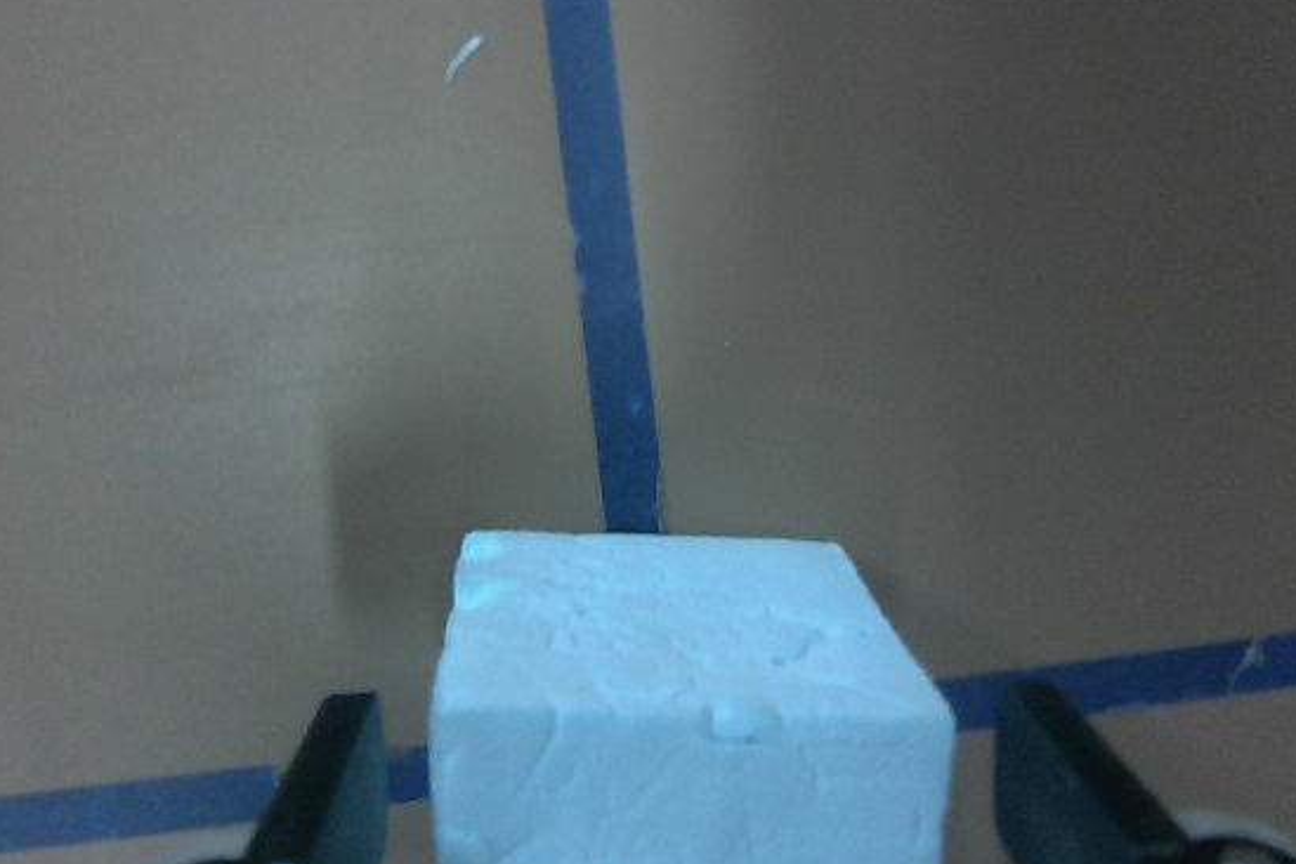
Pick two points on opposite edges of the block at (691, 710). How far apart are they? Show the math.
Real span ≈ 6.5 cm
Edges: (433, 710), (950, 710)
Span in pixels = 950 − 433 = 517 px
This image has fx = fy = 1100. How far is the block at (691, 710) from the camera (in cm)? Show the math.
Distance = focal length × real span / span in pixels = 1100 × 6.5 / 517 = 13.8 cm
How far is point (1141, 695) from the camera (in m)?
0.205
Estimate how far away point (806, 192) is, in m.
0.185
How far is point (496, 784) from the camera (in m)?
0.139
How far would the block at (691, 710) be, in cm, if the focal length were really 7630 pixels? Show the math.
Distance = focal length × real span / span in pixels = 7630 × 6.5 / 517 = 95.9 cm
